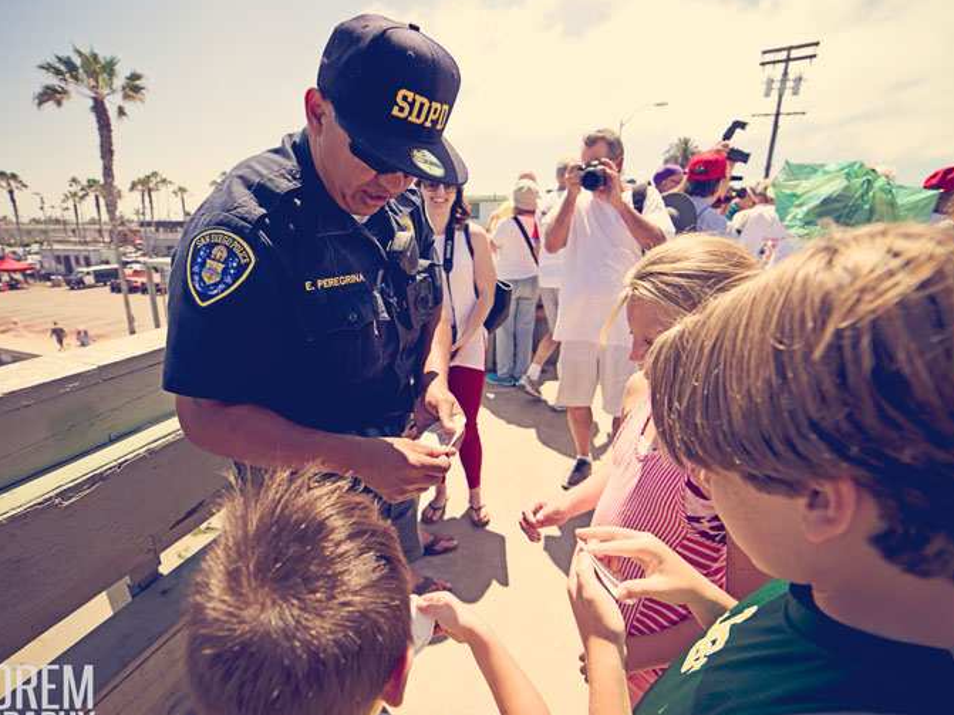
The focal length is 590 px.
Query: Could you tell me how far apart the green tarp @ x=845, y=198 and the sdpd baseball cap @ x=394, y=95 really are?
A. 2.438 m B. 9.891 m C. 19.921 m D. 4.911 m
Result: A. 2.438 m
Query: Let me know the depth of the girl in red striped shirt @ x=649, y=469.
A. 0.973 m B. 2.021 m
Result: A. 0.973 m
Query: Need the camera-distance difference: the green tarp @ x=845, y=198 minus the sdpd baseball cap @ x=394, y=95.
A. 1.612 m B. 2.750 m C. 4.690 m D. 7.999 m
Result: A. 1.612 m
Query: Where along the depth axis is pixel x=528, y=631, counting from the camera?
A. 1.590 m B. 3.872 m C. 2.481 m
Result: A. 1.590 m
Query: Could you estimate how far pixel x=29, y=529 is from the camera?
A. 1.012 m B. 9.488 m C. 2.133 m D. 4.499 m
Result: A. 1.012 m
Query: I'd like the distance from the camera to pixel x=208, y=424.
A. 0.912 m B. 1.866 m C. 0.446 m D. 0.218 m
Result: A. 0.912 m
